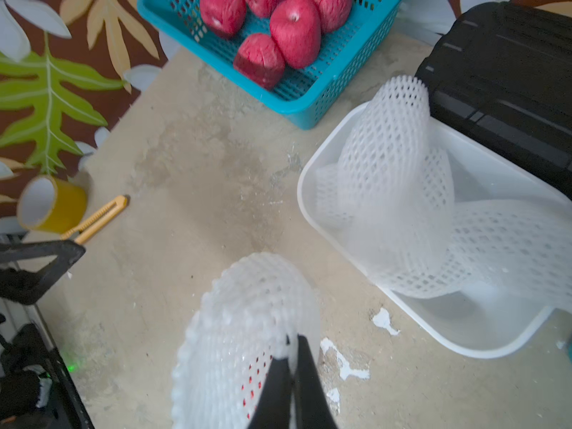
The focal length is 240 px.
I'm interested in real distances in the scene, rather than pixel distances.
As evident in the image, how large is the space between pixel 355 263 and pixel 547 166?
7.71 inches

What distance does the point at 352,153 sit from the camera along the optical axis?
24.4 cm

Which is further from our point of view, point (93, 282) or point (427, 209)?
point (93, 282)

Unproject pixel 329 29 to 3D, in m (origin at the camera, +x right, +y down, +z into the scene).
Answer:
(0.065, -0.258, 0.359)

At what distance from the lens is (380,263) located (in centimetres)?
23.2

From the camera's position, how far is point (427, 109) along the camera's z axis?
221mm

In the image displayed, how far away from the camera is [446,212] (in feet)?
0.69

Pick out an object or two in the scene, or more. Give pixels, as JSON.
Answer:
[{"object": "white tub", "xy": [467, 334]}]

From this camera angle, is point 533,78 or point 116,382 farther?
point 116,382

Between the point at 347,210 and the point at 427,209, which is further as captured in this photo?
the point at 347,210

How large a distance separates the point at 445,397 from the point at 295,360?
0.27 meters

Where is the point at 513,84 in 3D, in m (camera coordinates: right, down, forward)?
(0.226, -0.120, 0.235)

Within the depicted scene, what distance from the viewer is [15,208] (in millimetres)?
489

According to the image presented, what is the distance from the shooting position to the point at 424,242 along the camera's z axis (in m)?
0.21

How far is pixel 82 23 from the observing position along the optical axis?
0.41m

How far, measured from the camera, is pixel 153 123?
1.477 feet

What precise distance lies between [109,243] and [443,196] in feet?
1.60

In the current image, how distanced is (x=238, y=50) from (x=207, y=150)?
5.76 inches
